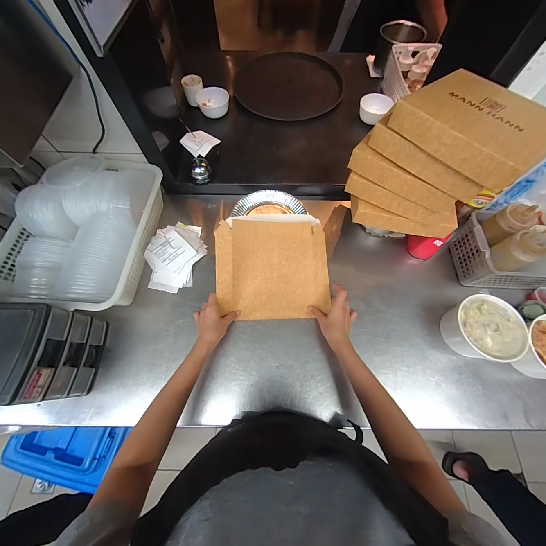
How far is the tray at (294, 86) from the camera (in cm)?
86.0
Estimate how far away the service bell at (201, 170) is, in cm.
67.7
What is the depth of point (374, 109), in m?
0.746
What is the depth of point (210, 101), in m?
0.773
